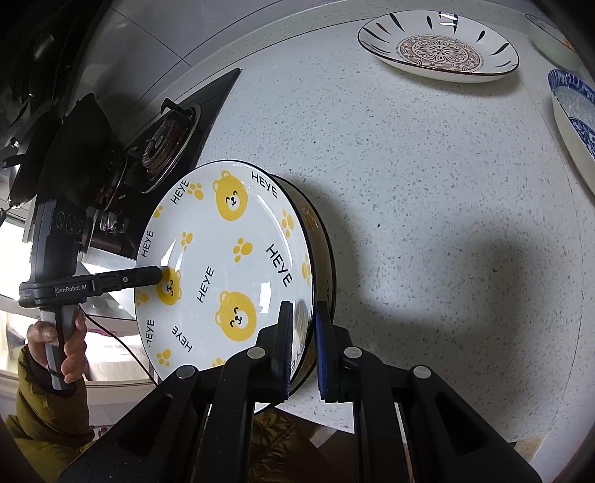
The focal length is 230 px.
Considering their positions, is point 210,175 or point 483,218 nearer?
point 483,218

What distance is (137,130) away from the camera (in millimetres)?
600

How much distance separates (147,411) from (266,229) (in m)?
0.145

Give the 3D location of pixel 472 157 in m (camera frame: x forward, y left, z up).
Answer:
(0.135, -0.142, 0.076)

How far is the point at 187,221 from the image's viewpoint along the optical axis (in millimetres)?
207

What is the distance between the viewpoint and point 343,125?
7.87 inches

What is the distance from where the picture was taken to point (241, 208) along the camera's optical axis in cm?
18.4

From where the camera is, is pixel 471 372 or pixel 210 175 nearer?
pixel 471 372

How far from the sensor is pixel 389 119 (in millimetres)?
179

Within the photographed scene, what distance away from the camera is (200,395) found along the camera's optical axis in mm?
61

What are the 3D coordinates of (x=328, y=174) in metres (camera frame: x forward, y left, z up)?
(0.190, -0.026, 0.066)

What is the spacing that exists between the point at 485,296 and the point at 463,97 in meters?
0.196

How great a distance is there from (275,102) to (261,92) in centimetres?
5.9

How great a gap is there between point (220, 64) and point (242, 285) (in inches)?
21.08

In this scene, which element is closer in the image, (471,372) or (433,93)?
(471,372)

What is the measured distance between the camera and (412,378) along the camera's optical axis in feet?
0.203

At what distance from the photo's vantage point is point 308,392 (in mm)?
146

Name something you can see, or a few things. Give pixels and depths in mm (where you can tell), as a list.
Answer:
- blue-patterned bowl [576, 111]
- black gas hob [167, 141]: 336 mm
- matching dish [323, 237]
